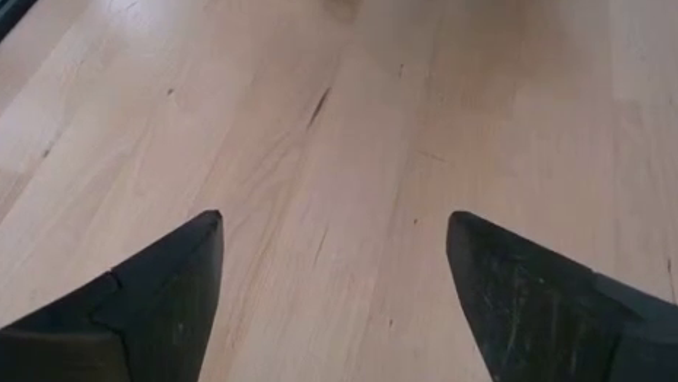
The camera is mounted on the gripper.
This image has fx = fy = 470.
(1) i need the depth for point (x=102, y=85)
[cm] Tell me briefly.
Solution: In camera coordinates, point (x=102, y=85) has a depth of 26.8 centimetres.
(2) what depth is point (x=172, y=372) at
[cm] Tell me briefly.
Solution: Point (x=172, y=372) is at a depth of 7.5 centimetres.
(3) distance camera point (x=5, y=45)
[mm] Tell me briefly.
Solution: Point (x=5, y=45) sits 290 millimetres from the camera.
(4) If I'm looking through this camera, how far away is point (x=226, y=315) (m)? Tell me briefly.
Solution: Relative to the camera, point (x=226, y=315) sits at a depth of 0.200 metres.
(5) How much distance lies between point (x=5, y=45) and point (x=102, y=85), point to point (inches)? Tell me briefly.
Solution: In the real scene, point (x=5, y=45) and point (x=102, y=85) are separated by 3.6 inches, point to point.
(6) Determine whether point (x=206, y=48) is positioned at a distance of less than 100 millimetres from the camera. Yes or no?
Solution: no
